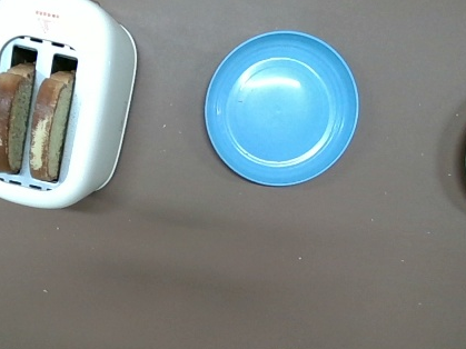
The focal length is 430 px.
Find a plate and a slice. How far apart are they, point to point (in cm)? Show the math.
Plate: at (283, 95), depth ≈ 57.0 cm
Slice: at (11, 91), depth ≈ 37.5 cm
Difference across the image ≈ 28.7 cm
Depth difference = 57.0 - 37.5 = 19.5 cm
Total distance = √(difference across the image² + depth difference²) = √(28.7² + 19.5²) = 34.7 cm
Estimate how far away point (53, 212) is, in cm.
62.3
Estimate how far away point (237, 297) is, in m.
0.636
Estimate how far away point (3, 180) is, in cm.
45.1
